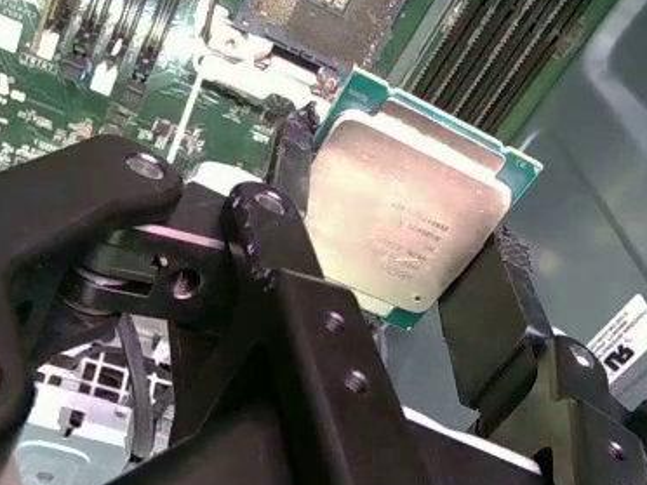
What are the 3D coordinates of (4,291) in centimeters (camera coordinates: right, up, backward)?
(-3.4, -0.5, -7.3)

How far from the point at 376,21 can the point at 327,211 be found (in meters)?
0.113

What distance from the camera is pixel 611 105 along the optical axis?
0.227 m

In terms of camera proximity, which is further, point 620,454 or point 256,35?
point 256,35

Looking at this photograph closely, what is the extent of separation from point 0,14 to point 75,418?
0.460 feet

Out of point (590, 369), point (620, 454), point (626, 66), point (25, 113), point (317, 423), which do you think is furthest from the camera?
point (25, 113)

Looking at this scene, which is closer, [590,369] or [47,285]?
[47,285]

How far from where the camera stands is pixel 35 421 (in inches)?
9.32

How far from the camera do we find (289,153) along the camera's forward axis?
14.1 centimetres

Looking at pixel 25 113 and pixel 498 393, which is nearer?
pixel 498 393

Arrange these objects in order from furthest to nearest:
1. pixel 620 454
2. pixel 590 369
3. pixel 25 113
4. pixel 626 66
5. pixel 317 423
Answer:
pixel 25 113 → pixel 626 66 → pixel 590 369 → pixel 620 454 → pixel 317 423

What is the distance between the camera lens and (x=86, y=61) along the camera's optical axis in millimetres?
230

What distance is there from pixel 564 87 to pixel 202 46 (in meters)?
0.132

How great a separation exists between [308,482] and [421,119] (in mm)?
95

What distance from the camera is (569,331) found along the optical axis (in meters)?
0.205

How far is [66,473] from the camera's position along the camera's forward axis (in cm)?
25.3

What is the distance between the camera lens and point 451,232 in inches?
5.97

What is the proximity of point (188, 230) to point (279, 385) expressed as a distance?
0.037 meters

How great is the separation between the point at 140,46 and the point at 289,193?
0.441 feet

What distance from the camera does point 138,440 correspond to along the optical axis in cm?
25.7

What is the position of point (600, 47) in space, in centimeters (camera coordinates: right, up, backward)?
(9.9, 7.0, -24.3)

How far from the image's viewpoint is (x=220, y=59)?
238 mm

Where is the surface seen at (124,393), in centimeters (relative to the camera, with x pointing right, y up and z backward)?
(-7.4, -5.6, -25.8)
